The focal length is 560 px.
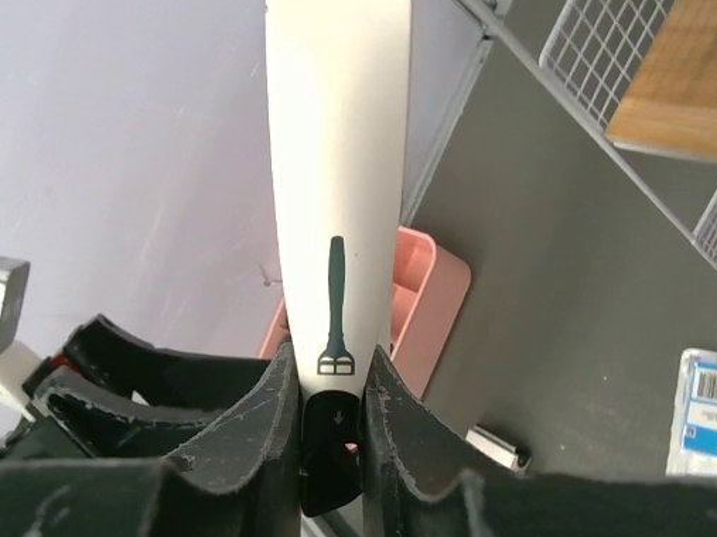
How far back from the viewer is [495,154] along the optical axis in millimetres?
674

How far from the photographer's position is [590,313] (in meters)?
0.533

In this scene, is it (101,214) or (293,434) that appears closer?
(293,434)

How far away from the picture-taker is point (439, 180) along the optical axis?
2.395 feet

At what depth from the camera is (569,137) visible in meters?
0.605

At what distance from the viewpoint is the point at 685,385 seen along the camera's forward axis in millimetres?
451

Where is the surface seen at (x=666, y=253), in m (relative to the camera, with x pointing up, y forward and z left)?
(0.013, 0.497, -0.276)

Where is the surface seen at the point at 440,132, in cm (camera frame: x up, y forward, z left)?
(19.4, 79.5, -11.6)

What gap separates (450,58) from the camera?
79.8 cm

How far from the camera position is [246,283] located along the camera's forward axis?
28.94 inches

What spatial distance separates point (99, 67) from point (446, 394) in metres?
0.504

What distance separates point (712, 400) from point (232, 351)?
1.822 feet

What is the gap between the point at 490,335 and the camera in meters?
0.607

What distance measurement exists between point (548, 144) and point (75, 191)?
1.688 feet

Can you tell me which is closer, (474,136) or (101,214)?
(101,214)

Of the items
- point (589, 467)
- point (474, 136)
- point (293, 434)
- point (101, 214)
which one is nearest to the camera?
point (293, 434)

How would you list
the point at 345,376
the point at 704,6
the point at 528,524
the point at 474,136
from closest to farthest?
the point at 528,524 < the point at 345,376 < the point at 704,6 < the point at 474,136

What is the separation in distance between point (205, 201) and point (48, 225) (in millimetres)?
172

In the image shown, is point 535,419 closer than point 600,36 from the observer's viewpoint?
Yes

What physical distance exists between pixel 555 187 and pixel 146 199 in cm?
45.2

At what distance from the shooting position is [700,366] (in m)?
0.437

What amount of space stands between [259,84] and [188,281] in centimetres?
25.5

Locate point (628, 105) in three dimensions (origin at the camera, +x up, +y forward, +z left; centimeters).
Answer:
(8.6, 29.3, -14.2)
